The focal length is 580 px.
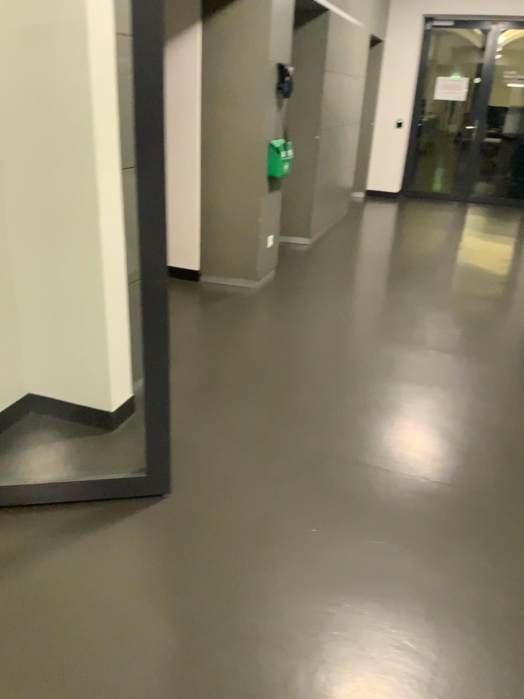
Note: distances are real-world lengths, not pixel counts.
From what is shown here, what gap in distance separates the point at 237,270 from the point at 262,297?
13.0 inches

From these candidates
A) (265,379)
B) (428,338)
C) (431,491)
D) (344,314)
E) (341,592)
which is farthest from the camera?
(344,314)

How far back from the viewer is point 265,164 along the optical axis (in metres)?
4.29

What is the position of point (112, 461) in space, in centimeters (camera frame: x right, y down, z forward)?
(-62, 49, 239)

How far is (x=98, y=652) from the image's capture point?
5.21 ft

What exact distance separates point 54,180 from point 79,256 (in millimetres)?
302

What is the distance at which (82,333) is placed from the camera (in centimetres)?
246

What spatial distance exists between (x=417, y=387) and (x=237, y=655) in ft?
6.17

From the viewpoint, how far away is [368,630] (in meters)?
1.69

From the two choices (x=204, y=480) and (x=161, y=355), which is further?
(x=204, y=480)

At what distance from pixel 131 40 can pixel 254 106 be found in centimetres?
257

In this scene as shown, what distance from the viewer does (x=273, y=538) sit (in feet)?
6.67

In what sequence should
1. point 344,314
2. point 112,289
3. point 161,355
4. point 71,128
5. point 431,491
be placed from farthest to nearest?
point 344,314, point 112,289, point 431,491, point 71,128, point 161,355

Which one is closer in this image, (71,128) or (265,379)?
(71,128)

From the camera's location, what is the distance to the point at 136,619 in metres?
1.68

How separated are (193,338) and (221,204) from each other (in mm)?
1262

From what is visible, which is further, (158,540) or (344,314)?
(344,314)

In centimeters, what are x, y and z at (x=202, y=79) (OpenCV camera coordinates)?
(-41, -183, 404)

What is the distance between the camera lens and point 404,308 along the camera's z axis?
13.9ft

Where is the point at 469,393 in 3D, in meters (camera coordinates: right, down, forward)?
(1.11, 0.27, 3.09)

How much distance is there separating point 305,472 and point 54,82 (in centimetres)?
177

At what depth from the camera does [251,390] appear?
301 centimetres

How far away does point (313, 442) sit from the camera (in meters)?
2.60
